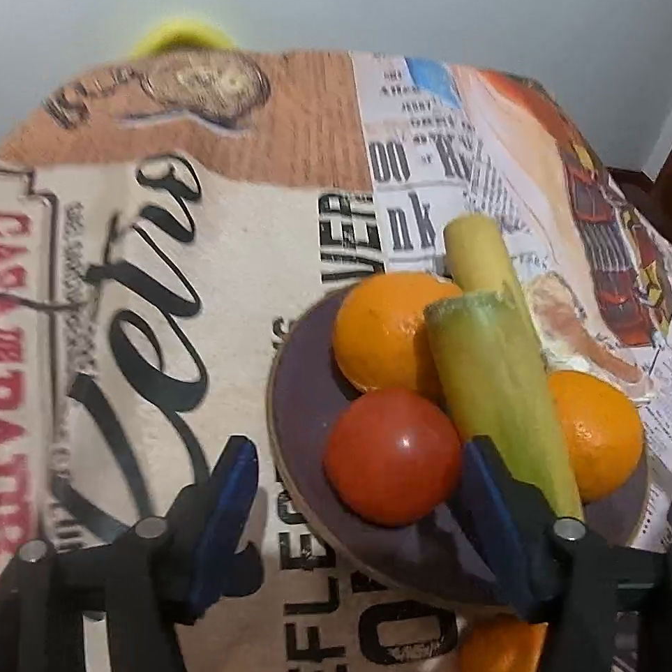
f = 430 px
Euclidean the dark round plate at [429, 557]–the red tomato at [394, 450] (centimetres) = 4.7
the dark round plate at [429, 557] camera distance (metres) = 0.142
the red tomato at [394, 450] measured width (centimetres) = 4.7
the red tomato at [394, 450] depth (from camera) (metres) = 0.136
